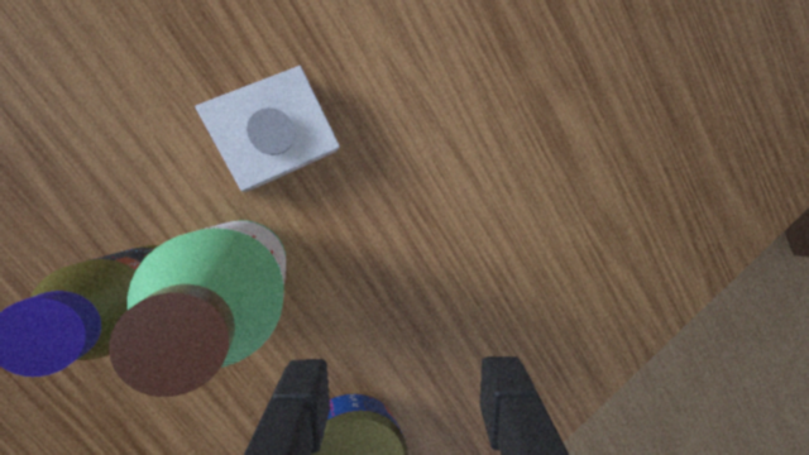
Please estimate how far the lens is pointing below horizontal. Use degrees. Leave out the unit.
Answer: 73
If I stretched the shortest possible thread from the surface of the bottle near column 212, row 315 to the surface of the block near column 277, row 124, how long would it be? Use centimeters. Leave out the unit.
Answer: 2.0
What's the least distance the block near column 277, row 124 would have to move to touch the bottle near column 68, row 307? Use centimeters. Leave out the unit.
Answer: 6.2
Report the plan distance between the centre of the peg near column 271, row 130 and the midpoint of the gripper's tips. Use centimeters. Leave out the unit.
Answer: 10.5
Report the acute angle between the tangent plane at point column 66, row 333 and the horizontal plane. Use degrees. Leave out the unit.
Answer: 0
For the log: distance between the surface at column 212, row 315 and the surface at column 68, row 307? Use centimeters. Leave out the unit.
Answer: 8.1
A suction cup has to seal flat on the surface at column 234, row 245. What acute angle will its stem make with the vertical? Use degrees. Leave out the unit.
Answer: 65
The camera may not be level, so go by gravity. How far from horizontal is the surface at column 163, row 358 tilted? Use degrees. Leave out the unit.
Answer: 0
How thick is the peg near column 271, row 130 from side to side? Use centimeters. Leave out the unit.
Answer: 3.0
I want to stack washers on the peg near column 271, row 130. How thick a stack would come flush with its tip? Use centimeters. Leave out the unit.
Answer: 0.7
